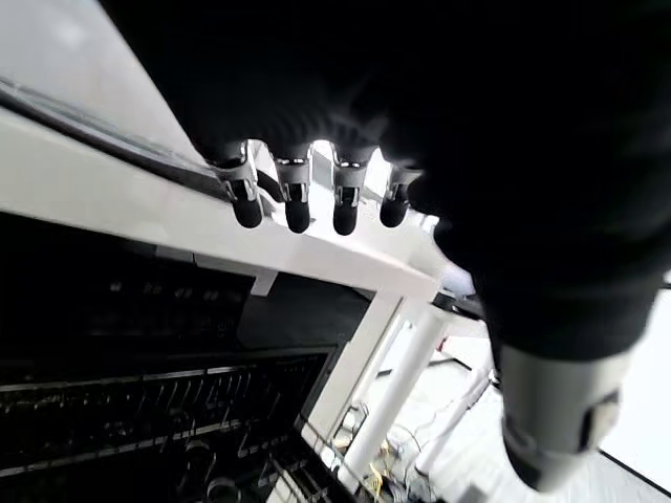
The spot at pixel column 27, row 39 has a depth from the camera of 16.0 centimeters.
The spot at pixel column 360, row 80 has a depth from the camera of 6.3 centimeters.
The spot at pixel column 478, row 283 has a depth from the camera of 7.9 centimeters.
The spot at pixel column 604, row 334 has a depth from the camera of 6.9 centimeters.
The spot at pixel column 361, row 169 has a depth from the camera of 14.0 centimeters.
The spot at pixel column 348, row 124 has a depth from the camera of 7.5 centimeters.
